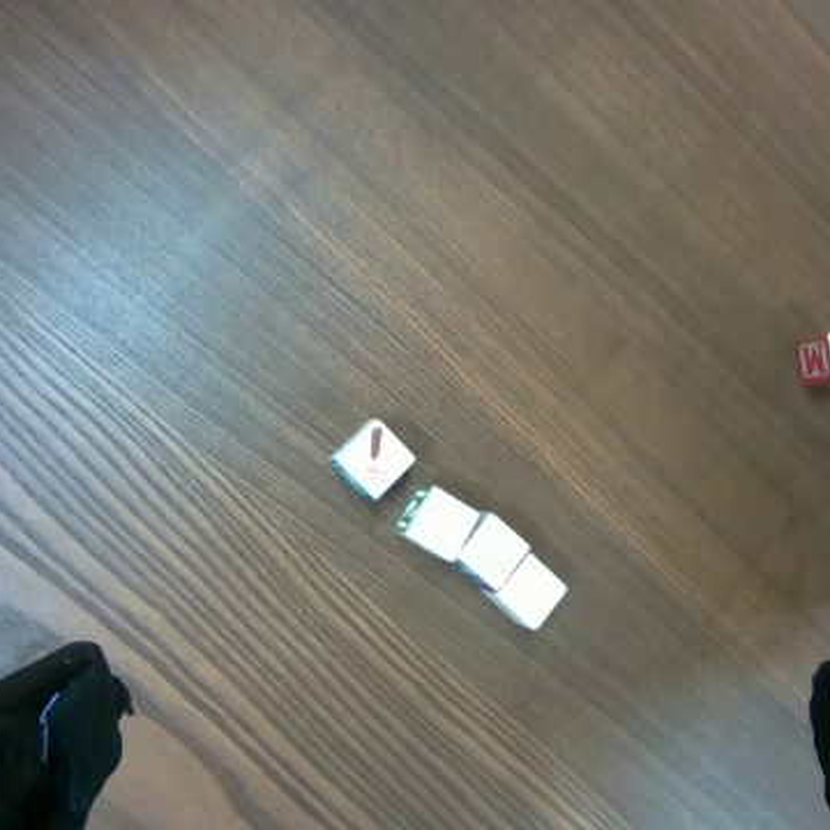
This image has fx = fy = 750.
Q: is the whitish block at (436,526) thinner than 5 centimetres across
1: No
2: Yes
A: 2
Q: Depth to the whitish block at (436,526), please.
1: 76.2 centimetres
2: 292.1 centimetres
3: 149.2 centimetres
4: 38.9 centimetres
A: 4
